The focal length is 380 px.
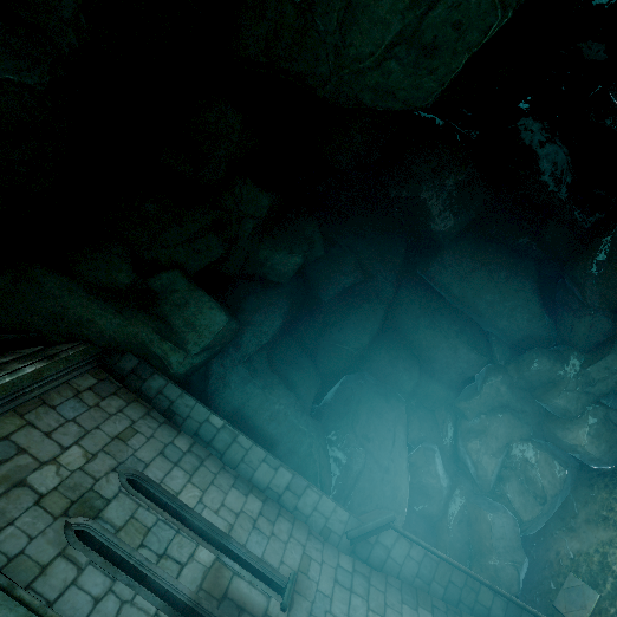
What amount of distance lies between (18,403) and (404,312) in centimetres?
1178

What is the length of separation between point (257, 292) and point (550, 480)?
40.0 ft

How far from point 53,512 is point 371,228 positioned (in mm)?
11517

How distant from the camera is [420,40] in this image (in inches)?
220

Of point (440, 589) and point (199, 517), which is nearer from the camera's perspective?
point (199, 517)

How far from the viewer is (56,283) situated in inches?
284

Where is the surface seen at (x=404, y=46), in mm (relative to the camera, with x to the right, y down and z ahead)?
(1491, -4017, 5700)

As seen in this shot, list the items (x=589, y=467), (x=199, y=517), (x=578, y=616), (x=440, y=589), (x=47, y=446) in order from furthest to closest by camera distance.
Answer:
(x=589, y=467), (x=578, y=616), (x=440, y=589), (x=199, y=517), (x=47, y=446)

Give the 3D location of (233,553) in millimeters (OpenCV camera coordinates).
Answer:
(-1131, 3764, 5912)

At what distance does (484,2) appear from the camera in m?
4.83

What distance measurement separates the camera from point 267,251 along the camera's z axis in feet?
29.3

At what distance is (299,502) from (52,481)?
13.0 feet

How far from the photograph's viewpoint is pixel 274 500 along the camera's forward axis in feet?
23.1

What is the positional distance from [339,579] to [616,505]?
33.4 feet

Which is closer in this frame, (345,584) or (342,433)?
(345,584)

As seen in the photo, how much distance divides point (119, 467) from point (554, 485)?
550 inches

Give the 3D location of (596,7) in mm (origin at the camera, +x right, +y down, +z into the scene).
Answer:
(9667, -10082, 11985)

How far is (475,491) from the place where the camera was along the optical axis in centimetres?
1371

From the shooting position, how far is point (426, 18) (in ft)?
17.1

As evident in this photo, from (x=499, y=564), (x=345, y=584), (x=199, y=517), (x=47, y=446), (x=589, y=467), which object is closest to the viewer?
(x=47, y=446)

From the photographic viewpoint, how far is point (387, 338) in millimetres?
14642

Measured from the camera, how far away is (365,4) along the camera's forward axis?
544 cm

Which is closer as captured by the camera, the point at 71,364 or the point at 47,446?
the point at 47,446
